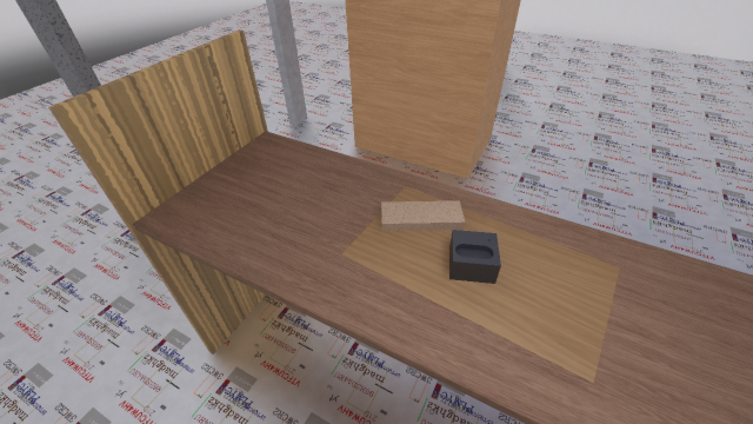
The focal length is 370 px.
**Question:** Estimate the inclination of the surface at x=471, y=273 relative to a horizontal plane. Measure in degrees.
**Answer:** 90

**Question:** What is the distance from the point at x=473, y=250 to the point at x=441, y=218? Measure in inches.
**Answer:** 5.9

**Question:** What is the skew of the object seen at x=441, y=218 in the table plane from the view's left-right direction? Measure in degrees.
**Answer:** 1

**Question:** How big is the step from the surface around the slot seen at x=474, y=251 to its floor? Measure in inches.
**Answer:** 0.7

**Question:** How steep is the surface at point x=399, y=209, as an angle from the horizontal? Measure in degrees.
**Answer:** 0

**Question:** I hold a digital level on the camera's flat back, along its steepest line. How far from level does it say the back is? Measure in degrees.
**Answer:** 48

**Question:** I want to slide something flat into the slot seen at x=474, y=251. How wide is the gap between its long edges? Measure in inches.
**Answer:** 1.7

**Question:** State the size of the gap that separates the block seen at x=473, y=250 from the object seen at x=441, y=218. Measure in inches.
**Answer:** 2.6

